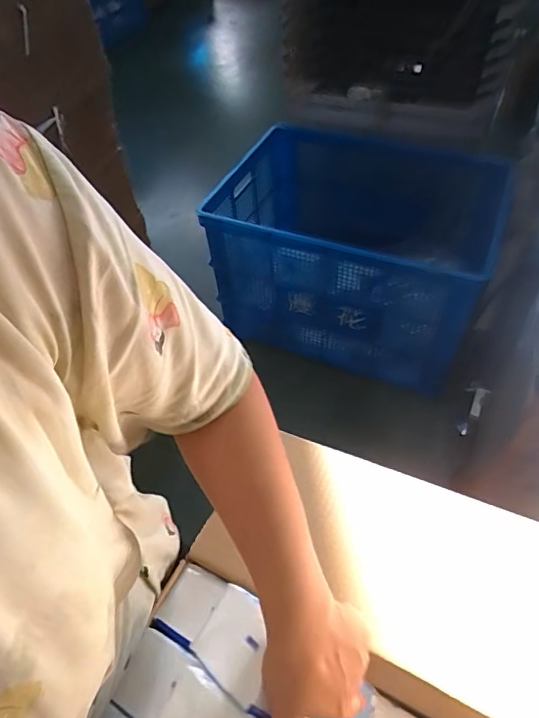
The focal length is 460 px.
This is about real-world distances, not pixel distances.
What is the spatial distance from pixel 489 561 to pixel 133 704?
0.346 metres

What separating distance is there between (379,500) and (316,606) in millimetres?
205

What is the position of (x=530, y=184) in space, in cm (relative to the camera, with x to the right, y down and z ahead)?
(67.6, -45.2, 119.6)

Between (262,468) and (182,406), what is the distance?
75 mm

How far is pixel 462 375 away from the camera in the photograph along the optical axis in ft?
4.655

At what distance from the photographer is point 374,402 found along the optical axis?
1493mm

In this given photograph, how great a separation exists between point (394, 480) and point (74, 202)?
16.98 inches

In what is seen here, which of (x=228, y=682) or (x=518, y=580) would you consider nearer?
(x=228, y=682)

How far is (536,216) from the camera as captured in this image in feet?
4.013

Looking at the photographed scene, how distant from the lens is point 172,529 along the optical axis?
1.588ft

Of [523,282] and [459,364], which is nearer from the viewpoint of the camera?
[523,282]

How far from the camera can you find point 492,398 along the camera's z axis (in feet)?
4.045

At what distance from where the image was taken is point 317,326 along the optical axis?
144.1cm

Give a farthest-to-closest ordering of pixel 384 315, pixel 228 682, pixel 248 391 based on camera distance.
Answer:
pixel 384 315 > pixel 228 682 > pixel 248 391

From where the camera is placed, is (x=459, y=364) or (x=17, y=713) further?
(x=459, y=364)

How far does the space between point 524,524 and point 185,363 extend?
14.62 inches

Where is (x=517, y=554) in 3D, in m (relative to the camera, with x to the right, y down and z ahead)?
(0.229, 0.180, 0.427)

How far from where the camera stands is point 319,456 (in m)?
0.518

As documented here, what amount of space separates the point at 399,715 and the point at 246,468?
0.362m

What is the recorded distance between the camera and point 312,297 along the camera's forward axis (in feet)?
4.416

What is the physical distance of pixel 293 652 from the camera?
0.309m

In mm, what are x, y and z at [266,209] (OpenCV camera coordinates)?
(-12, -505, 1564)

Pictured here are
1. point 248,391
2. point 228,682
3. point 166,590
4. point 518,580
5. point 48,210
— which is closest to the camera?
point 48,210
